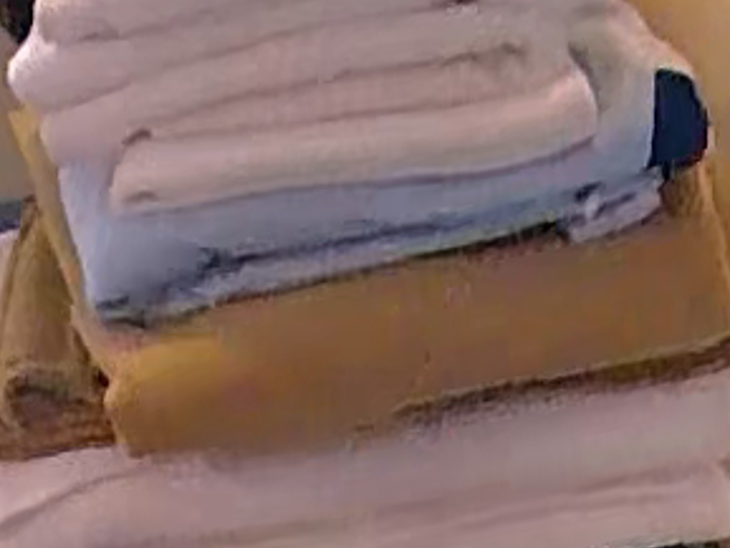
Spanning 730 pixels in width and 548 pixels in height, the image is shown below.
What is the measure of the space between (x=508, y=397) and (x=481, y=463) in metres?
0.04

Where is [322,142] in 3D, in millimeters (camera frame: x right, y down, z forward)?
(-18, -55, 601)

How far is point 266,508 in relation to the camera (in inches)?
24.97

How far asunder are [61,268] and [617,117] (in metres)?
0.25

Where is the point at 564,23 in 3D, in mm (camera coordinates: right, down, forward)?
(91, -114, 656)

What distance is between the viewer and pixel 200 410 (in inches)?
24.08

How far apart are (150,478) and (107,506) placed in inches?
0.89

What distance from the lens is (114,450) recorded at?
61.0 centimetres

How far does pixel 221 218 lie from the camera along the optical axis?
0.59m

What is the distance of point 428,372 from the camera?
622 mm

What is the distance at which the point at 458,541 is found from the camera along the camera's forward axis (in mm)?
658

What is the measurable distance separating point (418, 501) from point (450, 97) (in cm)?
18.2

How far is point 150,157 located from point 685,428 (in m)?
0.27

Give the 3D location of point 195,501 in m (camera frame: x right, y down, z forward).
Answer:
(-0.074, 0.099, 0.627)

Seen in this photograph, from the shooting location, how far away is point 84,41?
614 millimetres

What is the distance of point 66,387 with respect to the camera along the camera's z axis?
2.058ft

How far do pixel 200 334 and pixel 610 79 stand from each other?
204 millimetres

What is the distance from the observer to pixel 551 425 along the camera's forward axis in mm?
647
